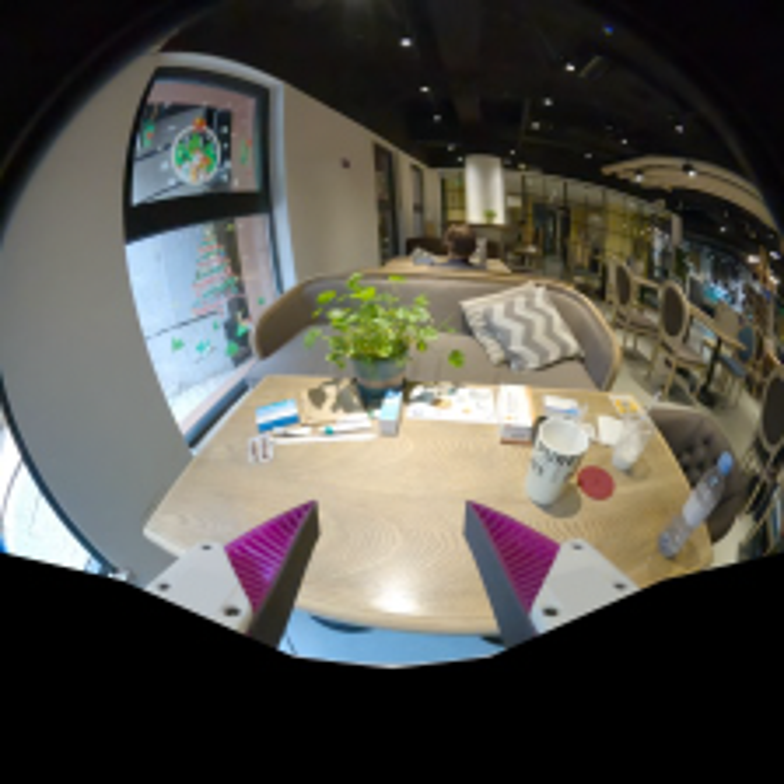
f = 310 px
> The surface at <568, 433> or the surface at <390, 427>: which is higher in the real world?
the surface at <568, 433>
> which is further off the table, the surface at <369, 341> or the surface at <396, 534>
the surface at <369, 341>
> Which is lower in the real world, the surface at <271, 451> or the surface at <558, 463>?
the surface at <271, 451>
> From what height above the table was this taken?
approx. 42.9 centimeters
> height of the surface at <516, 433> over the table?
approx. 2.3 centimeters
